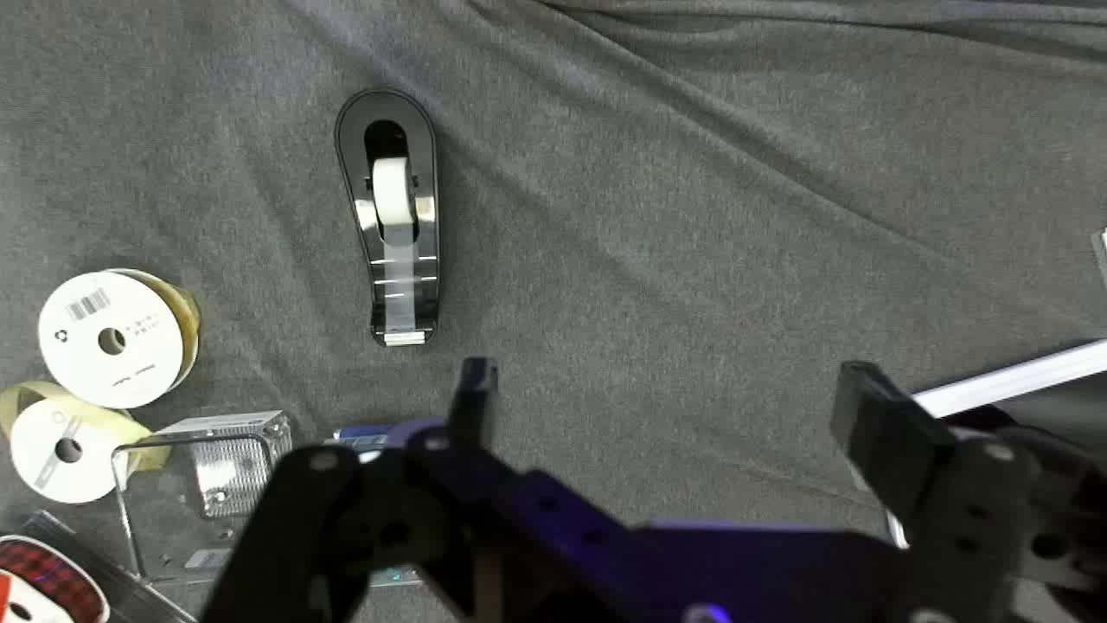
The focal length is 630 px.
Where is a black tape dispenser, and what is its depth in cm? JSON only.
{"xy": [382, 128], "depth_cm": 40.8}
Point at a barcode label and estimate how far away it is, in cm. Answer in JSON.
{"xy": [90, 304], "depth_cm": 42.0}
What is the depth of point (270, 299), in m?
0.47
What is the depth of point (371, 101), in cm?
40.1
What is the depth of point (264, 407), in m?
0.48
